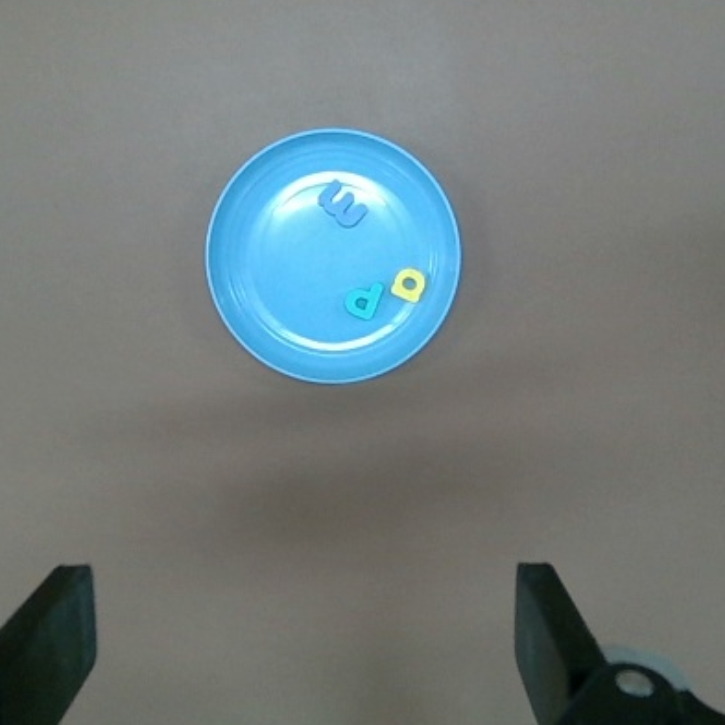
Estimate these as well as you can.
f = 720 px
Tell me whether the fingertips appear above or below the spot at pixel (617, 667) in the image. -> above
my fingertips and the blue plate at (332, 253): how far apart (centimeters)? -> 42.3 centimeters
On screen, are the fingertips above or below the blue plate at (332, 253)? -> below
